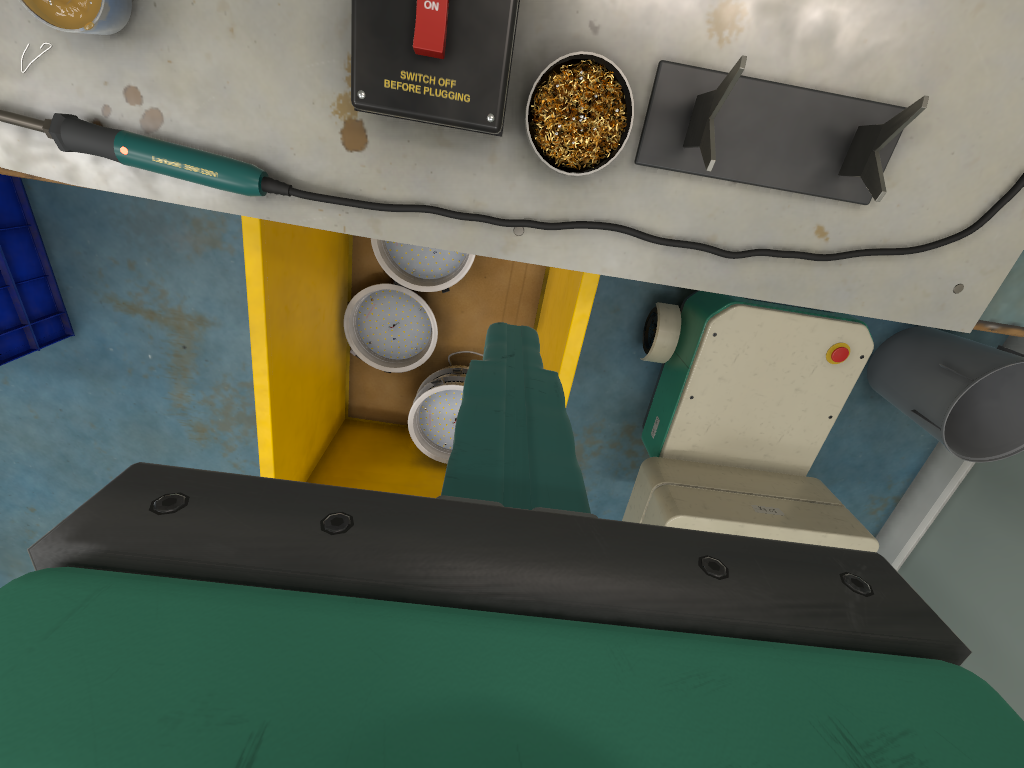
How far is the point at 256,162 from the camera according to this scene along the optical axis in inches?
12.60

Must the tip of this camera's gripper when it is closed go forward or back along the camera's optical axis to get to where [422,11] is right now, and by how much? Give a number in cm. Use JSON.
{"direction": "forward", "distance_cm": 3.9}

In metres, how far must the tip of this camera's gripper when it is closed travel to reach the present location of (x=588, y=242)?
0.172

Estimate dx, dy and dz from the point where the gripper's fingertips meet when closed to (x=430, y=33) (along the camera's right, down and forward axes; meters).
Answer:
(-0.042, -0.171, 0.042)

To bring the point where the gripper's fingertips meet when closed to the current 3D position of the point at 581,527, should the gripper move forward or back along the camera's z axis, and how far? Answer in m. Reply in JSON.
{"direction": "back", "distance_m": 0.130}

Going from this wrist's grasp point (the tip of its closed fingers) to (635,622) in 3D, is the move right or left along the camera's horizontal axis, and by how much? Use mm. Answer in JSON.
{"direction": "right", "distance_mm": 18}

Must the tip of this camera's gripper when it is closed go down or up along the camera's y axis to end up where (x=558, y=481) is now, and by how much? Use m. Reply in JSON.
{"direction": "down", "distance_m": 0.037}

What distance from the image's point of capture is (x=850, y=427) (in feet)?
4.255

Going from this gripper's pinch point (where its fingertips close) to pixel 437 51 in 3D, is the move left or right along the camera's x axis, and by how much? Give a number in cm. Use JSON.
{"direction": "left", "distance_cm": 3.9}

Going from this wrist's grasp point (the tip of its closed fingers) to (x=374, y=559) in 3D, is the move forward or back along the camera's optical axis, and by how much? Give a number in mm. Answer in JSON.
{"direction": "back", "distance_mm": 142}

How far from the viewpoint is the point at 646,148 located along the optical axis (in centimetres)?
31.3

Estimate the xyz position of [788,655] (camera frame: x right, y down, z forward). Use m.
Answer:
(0.036, 0.035, 0.061)

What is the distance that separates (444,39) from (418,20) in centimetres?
1.6

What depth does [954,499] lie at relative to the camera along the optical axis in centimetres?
126.9

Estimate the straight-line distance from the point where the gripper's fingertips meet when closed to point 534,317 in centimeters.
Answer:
69.4

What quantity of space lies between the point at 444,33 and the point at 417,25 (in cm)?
1.5

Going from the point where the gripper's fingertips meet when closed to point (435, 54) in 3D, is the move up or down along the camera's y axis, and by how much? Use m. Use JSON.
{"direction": "up", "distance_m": 0.163}

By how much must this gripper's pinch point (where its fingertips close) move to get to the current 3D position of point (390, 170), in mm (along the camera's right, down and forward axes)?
(-82, -131, 115)

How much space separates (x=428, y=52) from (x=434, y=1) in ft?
0.075

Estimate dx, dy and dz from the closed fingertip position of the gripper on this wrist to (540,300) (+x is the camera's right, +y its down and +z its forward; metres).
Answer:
(0.054, -0.141, 0.673)
